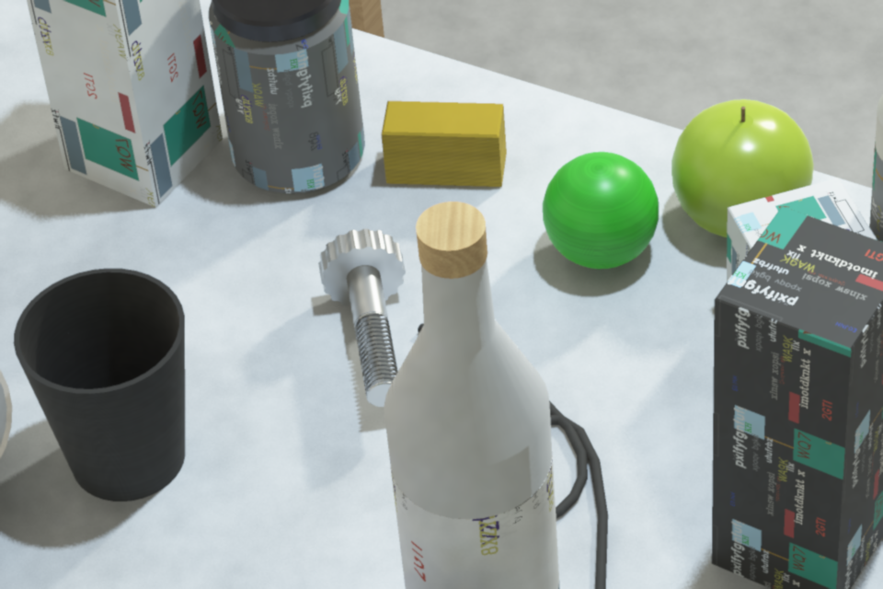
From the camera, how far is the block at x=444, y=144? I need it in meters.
1.59
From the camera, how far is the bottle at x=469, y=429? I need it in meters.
1.21
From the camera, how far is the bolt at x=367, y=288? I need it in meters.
1.51
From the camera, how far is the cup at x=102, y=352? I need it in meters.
1.47
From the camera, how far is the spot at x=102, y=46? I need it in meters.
1.53
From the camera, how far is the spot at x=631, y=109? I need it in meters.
3.04
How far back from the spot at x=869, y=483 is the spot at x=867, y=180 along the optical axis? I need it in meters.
1.60
